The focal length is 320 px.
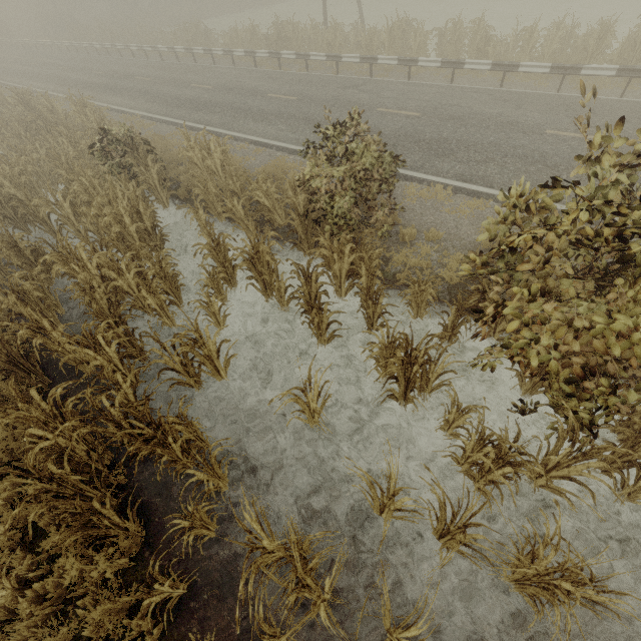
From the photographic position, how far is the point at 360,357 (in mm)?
6223

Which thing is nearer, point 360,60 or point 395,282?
point 395,282

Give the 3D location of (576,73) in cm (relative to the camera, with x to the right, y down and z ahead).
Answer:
(883, -852, 1105)

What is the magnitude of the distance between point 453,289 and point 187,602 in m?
6.62

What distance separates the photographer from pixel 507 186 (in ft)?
27.1

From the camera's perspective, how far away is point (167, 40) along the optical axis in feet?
87.5

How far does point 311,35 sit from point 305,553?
24.1 m

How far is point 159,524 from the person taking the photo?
183 inches

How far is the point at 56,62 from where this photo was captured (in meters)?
27.0

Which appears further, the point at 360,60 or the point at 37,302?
the point at 360,60

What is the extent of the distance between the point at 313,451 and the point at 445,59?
15812mm

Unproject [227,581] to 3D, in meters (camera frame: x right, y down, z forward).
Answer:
(-1.20, 3.38, 4.15)

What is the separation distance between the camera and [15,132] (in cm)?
1350

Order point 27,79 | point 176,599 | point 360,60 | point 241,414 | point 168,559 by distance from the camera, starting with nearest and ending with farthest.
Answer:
point 176,599 → point 168,559 → point 241,414 → point 360,60 → point 27,79

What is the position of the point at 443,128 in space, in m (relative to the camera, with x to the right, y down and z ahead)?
(4.06, -6.34, 10.59)

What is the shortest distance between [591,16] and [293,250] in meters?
28.4

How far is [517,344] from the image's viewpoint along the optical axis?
3742mm

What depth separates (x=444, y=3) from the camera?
93.2 ft

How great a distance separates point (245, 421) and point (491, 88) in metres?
15.2

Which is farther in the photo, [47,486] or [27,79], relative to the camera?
[27,79]

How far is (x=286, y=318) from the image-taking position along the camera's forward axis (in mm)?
7020

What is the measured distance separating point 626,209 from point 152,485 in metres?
6.84

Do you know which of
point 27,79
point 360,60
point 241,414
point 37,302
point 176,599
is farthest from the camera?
point 27,79
